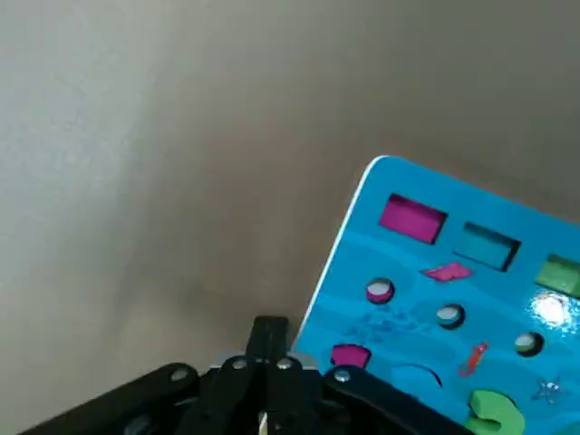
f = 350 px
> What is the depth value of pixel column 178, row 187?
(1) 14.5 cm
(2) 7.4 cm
(1) 14.5 cm
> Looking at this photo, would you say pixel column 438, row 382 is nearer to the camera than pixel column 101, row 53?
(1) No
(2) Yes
(1) No
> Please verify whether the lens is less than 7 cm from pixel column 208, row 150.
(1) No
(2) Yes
(1) No
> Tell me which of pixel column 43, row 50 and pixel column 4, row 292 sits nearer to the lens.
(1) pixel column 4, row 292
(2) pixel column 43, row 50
(2) pixel column 43, row 50
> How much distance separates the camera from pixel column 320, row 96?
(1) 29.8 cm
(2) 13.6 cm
(2) 13.6 cm
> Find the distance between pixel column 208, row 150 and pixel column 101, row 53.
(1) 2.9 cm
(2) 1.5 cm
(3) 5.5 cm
(3) 5.5 cm
